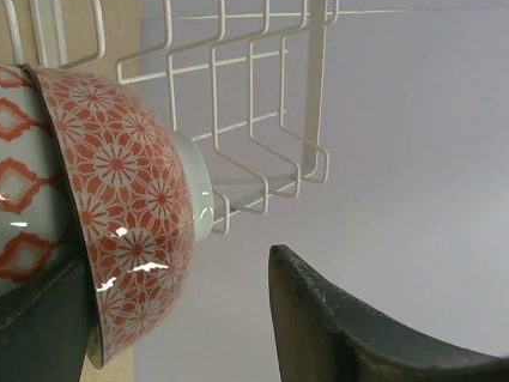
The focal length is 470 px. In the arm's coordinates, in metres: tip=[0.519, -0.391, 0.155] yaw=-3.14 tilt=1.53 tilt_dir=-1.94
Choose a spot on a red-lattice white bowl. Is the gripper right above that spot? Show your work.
Red-lattice white bowl: pixel (123, 167)
Where the gripper would land: (182, 256)
Offset right in the image: about -0.020 m
Offset up in the image: about 0.023 m
Image right, in the arm's axes = (cos(yaw), sin(yaw)) = (cos(-3.14), sin(-3.14)) = (-1.000, -0.002)
Image up, in the arm's axes = (-sin(yaw), cos(yaw)) = (0.002, -1.000)
Move = offset right * image right + offset up * image up = -0.020 * (-1.000, -0.002) + 0.023 * (0.002, -1.000) = (0.020, -0.023) m
Goal = tip + move = (0.519, -0.391) + (0.020, -0.023) = (0.539, -0.414) m
Length of the move = sqrt(0.020^2 + (-0.023)^2) = 0.030 m
Lined up (within 0.02 m)? 0.030 >= 0.02, so no
